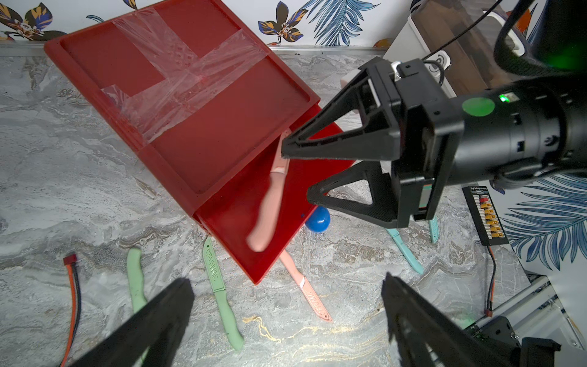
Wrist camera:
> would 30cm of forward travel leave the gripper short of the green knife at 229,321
Nope.
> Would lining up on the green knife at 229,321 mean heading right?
Nope.
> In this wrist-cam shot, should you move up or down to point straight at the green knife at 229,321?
down
